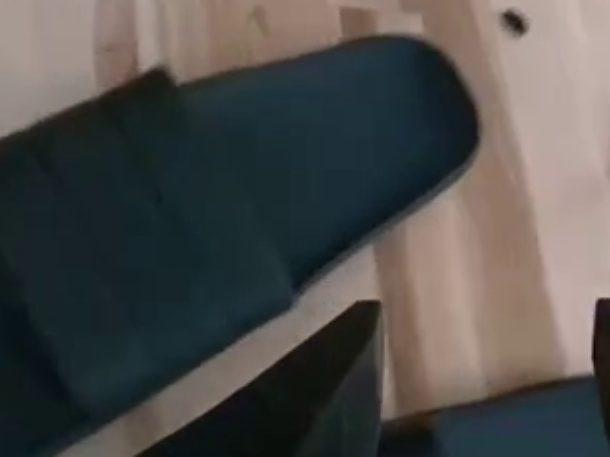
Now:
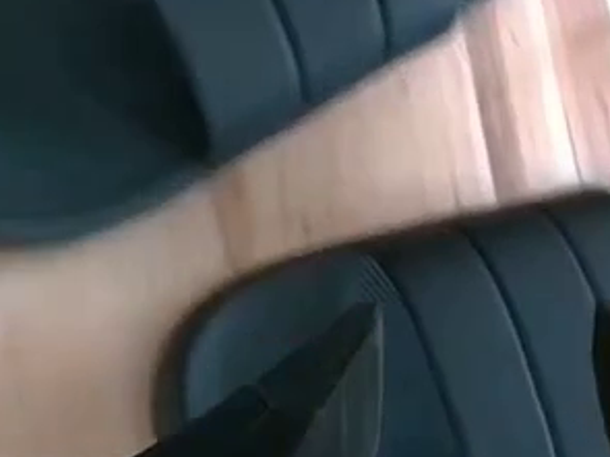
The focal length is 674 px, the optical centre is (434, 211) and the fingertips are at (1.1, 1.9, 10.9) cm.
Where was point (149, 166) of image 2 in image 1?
[51, 428]
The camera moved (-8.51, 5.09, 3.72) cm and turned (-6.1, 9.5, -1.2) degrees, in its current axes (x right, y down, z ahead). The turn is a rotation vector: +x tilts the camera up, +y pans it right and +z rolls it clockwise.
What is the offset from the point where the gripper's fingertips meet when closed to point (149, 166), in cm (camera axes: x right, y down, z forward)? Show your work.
Match in image 1: (51, 428)
Lens distortion: small
Without the rotation = (51, 428) rotated by (6.1, -9.5, 1.2) degrees = (-103, 362)
Disparity in x = -103 − 149 = -252 px
Pixels from centre = -103 − 434 = -537 px
Depth = (focal length × move right − pixels from centre × move ahead) ÷ disparity = (674 × (-8.51) − (-537) × 3.72) ÷ (-252) = (-5735.74 − (-1997.64)) ÷ (-252) = -3738.1 ÷ (-252) = 14.8 cm
Right of the camera = (x − centre x) × depth ÷ focal length = (149 − 434) × 14.8 ÷ 674 = -6.3 cm
Down from the camera = (y − centre y) × depth ÷ focal length = (166 − 211) × 14.8 ÷ 674 = -1.0 cm
Offset = (right, down, depth) − fingertips = (-6.3, -1.0, 14.8) − (1.1, 1.9, 10.9) = (-7.4, -2.9, 3.9) cm
Between the fingers? no
